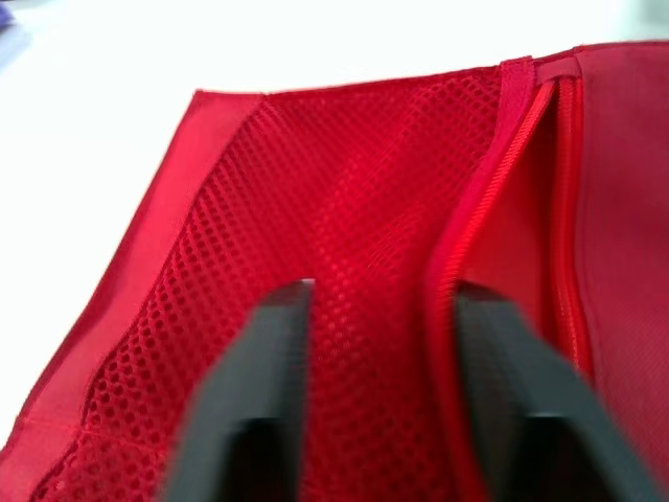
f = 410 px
Q: What's the z-distance of the zip located at (491, 188) from the camera (m)? Answer in a sentence.
A: Judging by eye, the zip located at (491, 188) is 0.10 m from the camera.
Q: What's the z-distance of pixel (408, 154) from the camera (m)? Answer in a sentence.
A: Judging by eye, pixel (408, 154) is 0.12 m from the camera.
Q: What's the z-distance of pixel (560, 81) from the camera (m)? Answer in a sentence.
A: Judging by eye, pixel (560, 81) is 0.11 m from the camera.
Q: What's the z-distance of pixel (226, 318) from the camera (m)? Answer in a sentence.
A: Judging by eye, pixel (226, 318) is 0.11 m from the camera.
Q: What's the z-distance of pixel (338, 384) from the camera (m)? Answer in a sentence.
A: Judging by eye, pixel (338, 384) is 0.09 m from the camera.
Q: What's the z-distance of pixel (473, 471) from the camera (m)? Answer in a sentence.
A: Judging by eye, pixel (473, 471) is 0.07 m from the camera.
Q: between pixel (439, 177) and pixel (629, 334) which is further from camera
Answer in a sentence.
A: Looking at pixel (439, 177) and pixel (629, 334), the one further back is pixel (439, 177).
Q: Give the 3D distance separating the zip located at (491, 188) and pixel (408, 154). Report lengths in m. Answer in a sentence.
A: From the zip located at (491, 188) to pixel (408, 154) it is 0.03 m.
